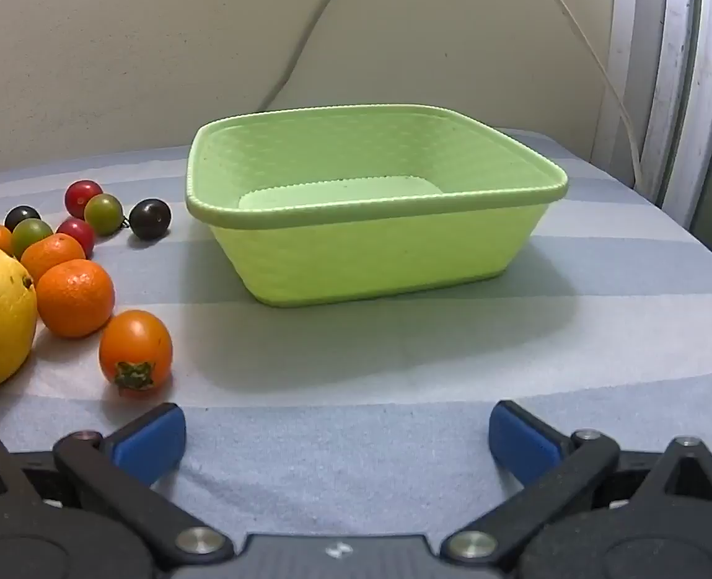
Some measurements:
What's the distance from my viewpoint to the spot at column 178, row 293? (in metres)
about 0.221 m
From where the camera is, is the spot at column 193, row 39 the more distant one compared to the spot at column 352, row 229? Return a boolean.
true
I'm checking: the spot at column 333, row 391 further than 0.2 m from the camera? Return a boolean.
false
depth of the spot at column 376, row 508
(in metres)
about 0.134 m
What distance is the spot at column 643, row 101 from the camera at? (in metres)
about 0.445 m
